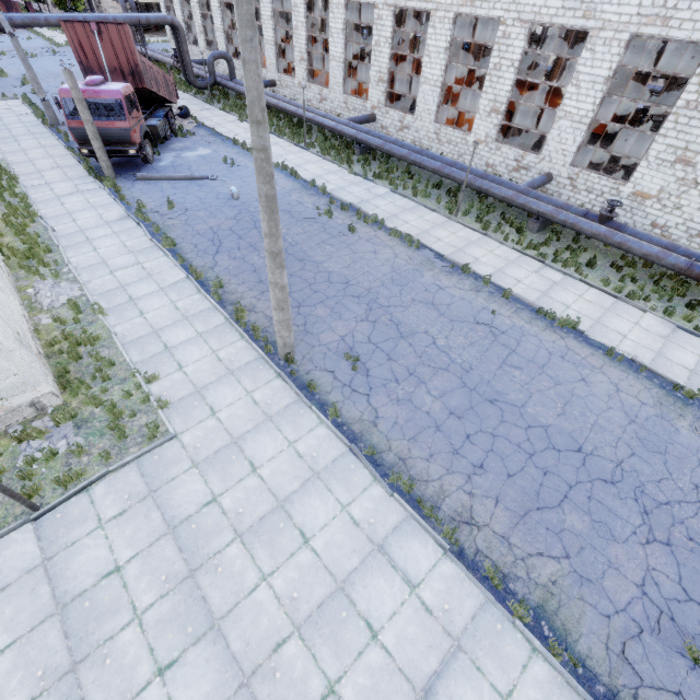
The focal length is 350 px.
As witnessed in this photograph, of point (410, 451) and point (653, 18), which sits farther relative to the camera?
point (653, 18)

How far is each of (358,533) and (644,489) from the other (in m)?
6.89

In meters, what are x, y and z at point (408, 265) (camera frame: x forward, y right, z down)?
(14.34, 2.40, -3.47)

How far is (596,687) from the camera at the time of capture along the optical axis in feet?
19.3

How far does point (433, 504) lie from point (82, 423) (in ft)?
28.7

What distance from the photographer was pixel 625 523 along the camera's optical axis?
25.4 ft

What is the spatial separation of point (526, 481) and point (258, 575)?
625 centimetres

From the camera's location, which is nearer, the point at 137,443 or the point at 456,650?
the point at 456,650

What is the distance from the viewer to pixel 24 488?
286 inches

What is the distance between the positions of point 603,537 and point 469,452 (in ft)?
10.2

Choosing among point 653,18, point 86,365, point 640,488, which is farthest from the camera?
point 653,18

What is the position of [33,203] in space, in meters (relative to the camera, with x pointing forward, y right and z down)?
(16.08, -14.55, -6.71)

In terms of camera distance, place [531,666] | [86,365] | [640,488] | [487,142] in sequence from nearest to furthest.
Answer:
[531,666]
[640,488]
[86,365]
[487,142]

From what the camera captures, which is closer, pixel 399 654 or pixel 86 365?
pixel 399 654

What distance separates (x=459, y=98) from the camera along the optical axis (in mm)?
24188

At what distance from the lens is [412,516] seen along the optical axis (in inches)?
298

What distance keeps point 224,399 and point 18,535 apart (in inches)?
185

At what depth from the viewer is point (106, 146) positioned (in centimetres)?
1800

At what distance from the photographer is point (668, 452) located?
899cm

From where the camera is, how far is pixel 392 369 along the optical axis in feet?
34.3

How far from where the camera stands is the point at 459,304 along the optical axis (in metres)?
12.7

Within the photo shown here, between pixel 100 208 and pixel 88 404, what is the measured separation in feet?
39.2

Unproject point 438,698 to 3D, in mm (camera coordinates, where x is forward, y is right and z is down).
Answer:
(5652, 1422, 5626)
